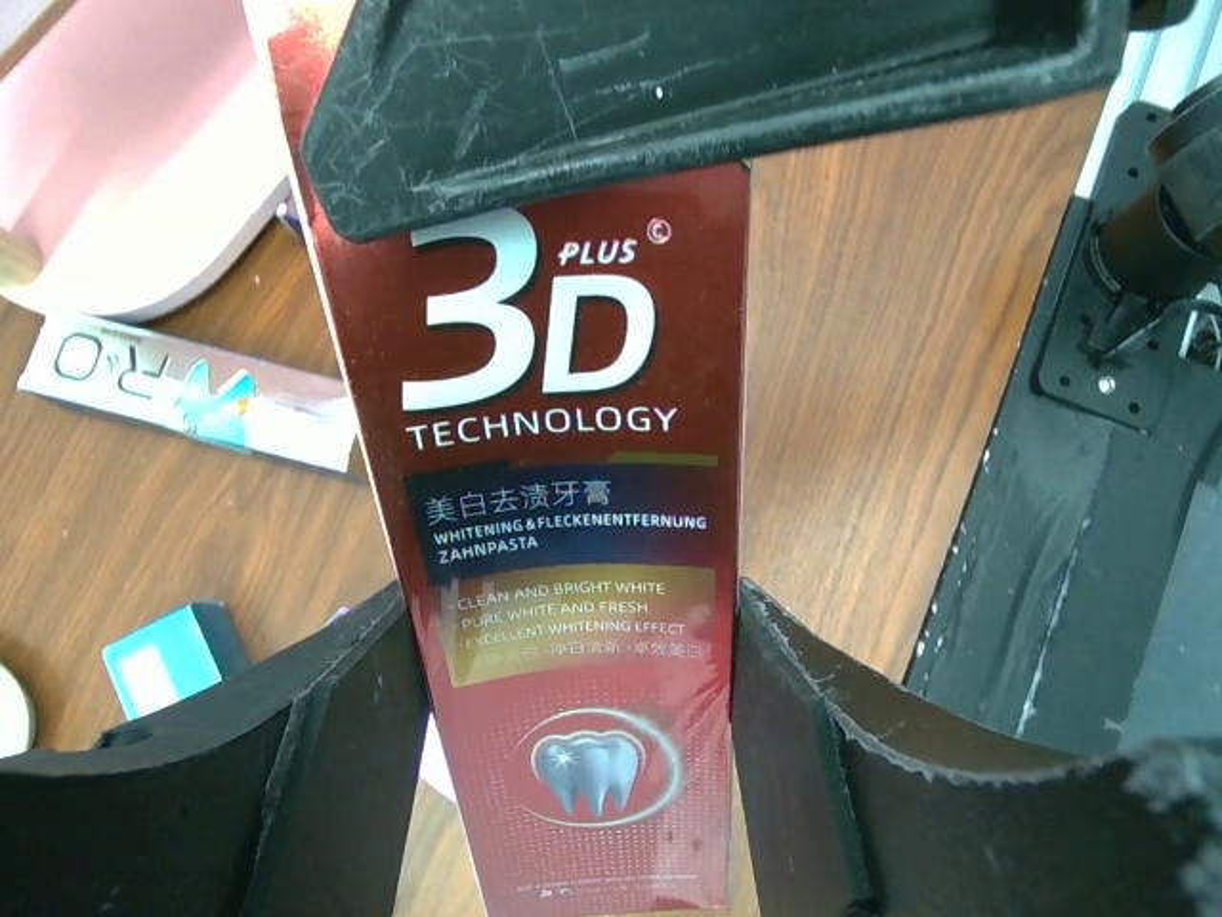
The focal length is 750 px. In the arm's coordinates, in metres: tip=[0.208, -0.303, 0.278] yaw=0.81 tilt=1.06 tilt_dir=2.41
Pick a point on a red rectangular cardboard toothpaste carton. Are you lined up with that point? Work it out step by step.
Red rectangular cardboard toothpaste carton: at (541, 354)
Where the gripper would land if lowered straight down: (582, 587)
Error right in the picture ≈ -0.001 m
Error up in the picture ≈ 0.029 m
Picture right, in the arm's axes = (cos(yaw), sin(yaw)) = (cos(0.81), sin(0.81)) = (0.689, 0.724)
Picture up, in the arm's axes = (-sin(yaw), cos(yaw)) = (-0.724, 0.689)
Move = error right × picture right + error up × picture up = -0.001 × (0.689, 0.724) + 0.029 × (-0.724, 0.689) = (-0.022, 0.019) m
Target = tip + move = (0.208, -0.303) + (-0.022, 0.019) = (0.186, -0.284) m
Distance to move = √((-0.022)² + 0.019²) = 0.029 m
Lined up (within 0.02 m)? 0.029 ≥ 0.02, so no
